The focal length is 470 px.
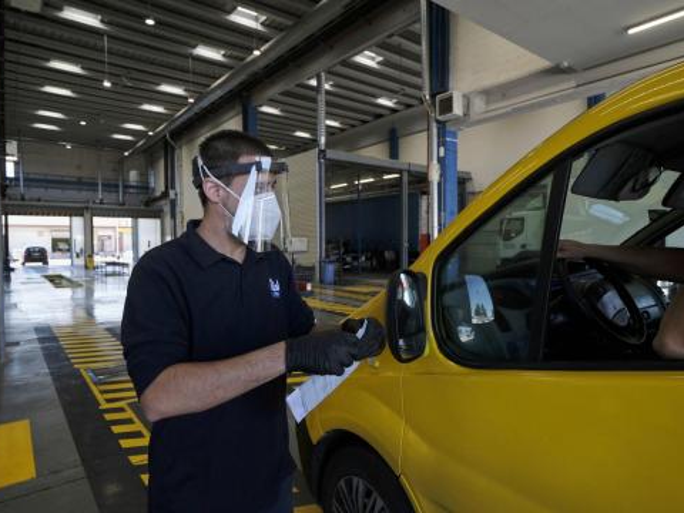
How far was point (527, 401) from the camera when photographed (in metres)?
1.24

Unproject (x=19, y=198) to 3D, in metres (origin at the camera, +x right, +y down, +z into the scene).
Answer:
(-16.86, -3.01, 23.63)

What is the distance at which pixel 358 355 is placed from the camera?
1.22 metres

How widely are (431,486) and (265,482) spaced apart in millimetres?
532

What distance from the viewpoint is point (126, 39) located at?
1128cm

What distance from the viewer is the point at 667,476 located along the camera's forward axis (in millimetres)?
992

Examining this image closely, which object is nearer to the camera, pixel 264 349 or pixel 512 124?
pixel 264 349

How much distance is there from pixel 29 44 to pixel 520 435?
48.4 feet

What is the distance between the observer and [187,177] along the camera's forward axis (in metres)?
20.9

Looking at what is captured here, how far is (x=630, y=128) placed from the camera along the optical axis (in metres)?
1.19

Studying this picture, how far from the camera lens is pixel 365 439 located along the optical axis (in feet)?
5.88

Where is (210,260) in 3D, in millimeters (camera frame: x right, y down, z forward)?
(-383, 11, 1333)

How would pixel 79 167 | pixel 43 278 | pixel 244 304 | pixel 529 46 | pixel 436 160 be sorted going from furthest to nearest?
pixel 79 167, pixel 43 278, pixel 436 160, pixel 529 46, pixel 244 304

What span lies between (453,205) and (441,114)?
75.9 inches

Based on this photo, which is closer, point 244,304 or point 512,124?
point 244,304

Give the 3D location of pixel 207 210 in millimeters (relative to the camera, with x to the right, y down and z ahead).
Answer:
(-424, -145, 1446)

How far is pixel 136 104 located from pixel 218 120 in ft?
9.96

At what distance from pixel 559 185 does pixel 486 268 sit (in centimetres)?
49

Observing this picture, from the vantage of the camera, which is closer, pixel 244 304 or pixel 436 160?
pixel 244 304

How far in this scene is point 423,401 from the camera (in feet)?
5.06

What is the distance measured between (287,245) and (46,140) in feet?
90.4

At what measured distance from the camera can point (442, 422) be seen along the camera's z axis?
4.85 ft

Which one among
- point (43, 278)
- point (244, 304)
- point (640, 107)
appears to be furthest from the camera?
point (43, 278)
